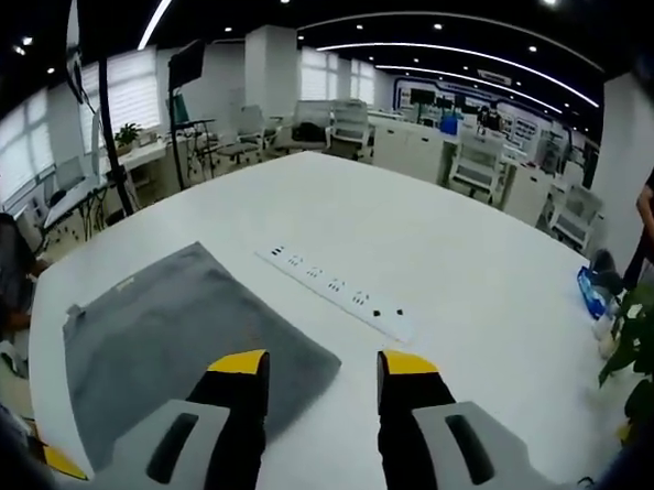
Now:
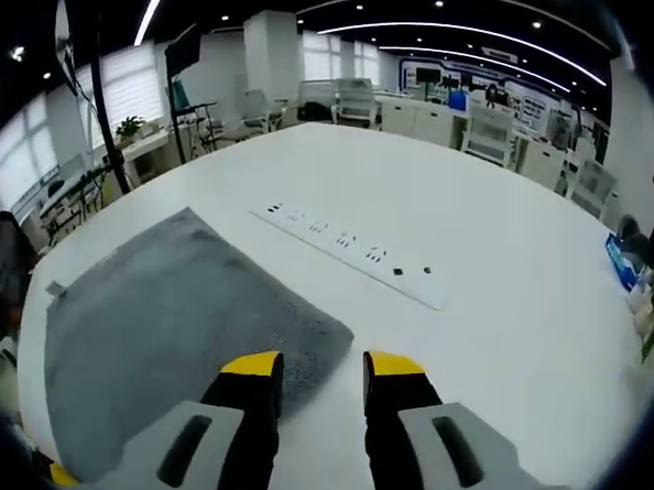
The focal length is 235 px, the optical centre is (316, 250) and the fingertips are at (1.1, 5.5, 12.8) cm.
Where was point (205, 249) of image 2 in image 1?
[219, 286]
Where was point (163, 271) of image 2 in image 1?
[182, 305]
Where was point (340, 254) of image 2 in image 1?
[332, 297]
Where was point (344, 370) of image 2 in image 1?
[333, 392]
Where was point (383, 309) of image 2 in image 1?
[364, 343]
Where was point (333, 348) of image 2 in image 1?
[324, 373]
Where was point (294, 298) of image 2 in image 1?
[296, 333]
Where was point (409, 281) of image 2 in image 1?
[385, 321]
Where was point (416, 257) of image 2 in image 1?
[393, 300]
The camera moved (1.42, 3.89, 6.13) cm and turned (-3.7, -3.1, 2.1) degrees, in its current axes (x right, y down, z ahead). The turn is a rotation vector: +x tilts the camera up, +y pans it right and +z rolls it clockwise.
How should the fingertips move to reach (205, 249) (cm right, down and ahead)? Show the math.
Same point in image 1: (219, 286)
Lens distortion: small
With the camera's turn undone = (219, 286) rotated by (3.7, 3.1, -2.1) degrees = (235, 273)
Disparity in x = 235 - 205 = 30 px
Pixels from centre = 235 - 316 = -81 px
Depth = (focal length · move right - pixels from centre · move ahead) / disparity = (235 · 1.42 - (-81) · 6.13) / 30 = (333.7 - (-496.53)) / 30 = 830.23 / 30 = 27.7 cm
Right of the camera ≈ -14.2 cm
Down from the camera ≈ -0.1 cm
Offset = (right, down, depth) - fingertips = (-14.2, -0.1, 27.7) - (1.1, 5.5, 12.8) = (-15.3, -5.6, 14.9) cm
Is that point where the fingertips would close? no
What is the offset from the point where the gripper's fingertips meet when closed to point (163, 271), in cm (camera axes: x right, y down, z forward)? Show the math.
Same point in image 1: (182, 305)
Lens distortion: too large to triangulate
Estimated depth ≈ 25.4 cm
Right of the camera ≈ -19.6 cm
Down from the camera ≈ 2.7 cm
Offset = (right, down, depth) - fingertips = (-19.6, 2.7, 25.4) - (1.1, 5.5, 12.8) = (-20.7, -2.8, 12.6) cm
Is that point where the fingertips would close? no
